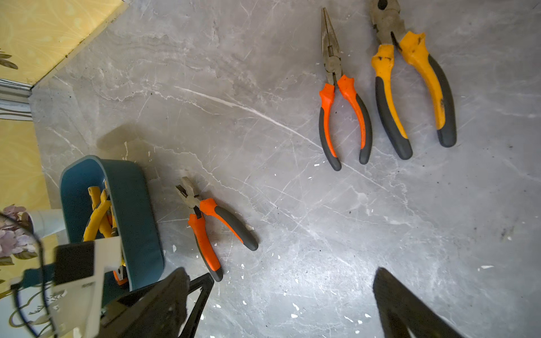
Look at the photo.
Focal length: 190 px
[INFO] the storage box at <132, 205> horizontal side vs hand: left
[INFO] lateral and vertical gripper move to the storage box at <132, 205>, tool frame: left by 24.7 cm and down by 10.6 cm
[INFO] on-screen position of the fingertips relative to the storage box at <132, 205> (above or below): below
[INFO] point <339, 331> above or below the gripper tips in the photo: below
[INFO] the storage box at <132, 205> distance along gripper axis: 19.9 cm
